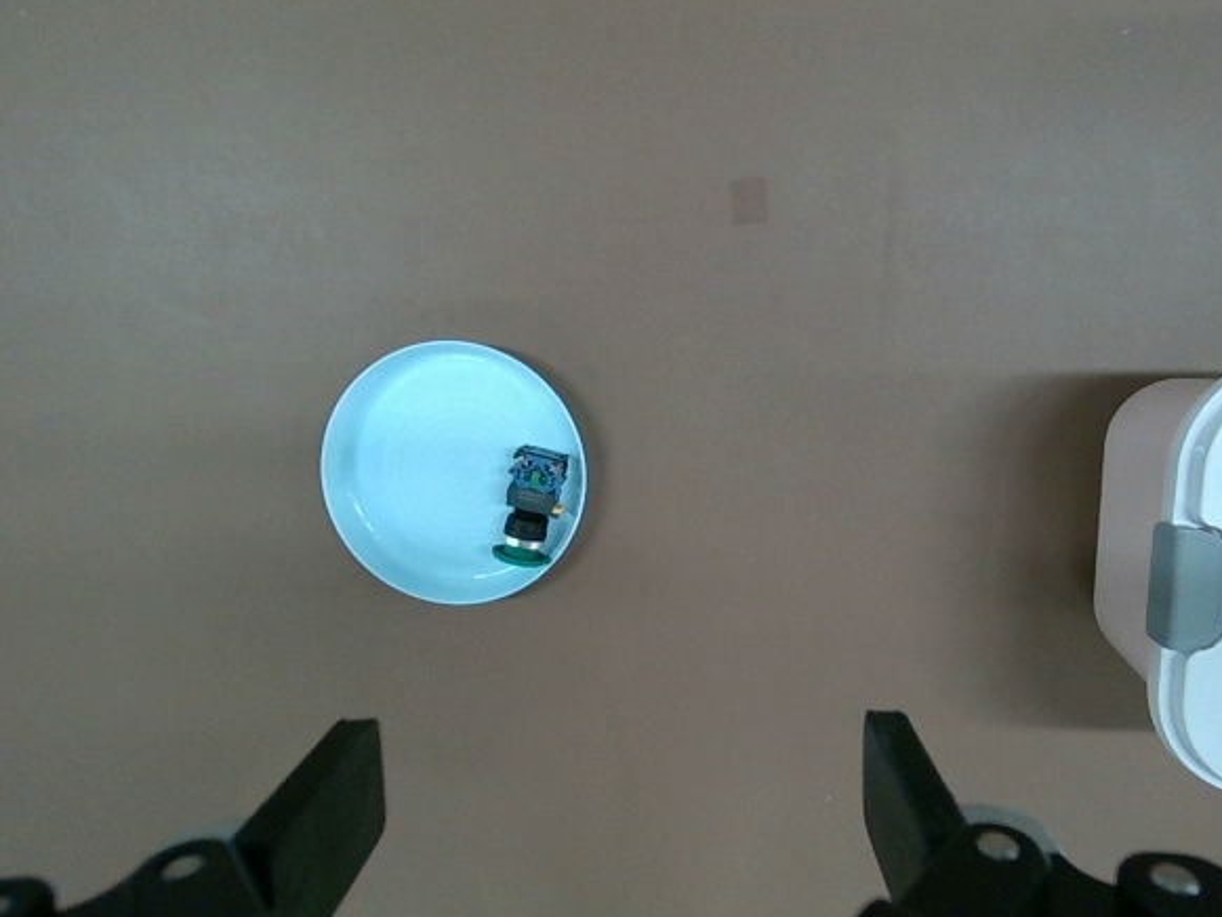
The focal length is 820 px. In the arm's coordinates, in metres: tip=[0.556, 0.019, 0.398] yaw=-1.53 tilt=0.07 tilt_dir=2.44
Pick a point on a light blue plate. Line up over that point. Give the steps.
Light blue plate: at (428, 428)
Where the gripper would land: (693, 428)
Gap right in the picture: about -0.186 m
Gap up in the picture: about 0.004 m
Picture right, in the arm's axes = (cos(yaw), sin(yaw)) = (cos(-1.53), sin(-1.53)) = (0.041, -0.999)
Picture up, in the arm's axes = (-sin(yaw), cos(yaw)) = (0.999, 0.041)
Move = gap right * picture right + gap up * picture up = -0.186 * (0.041, -0.999) + 0.004 * (0.999, 0.041) = (-0.004, 0.186) m
New position = tip + move = (0.556, 0.019) + (-0.004, 0.186) = (0.552, 0.205) m
Distance to move = sqrt((-0.004)^2 + 0.186^2) = 0.186 m
Lined up before moving (within 0.02 m)? 0.186 >= 0.02, so no
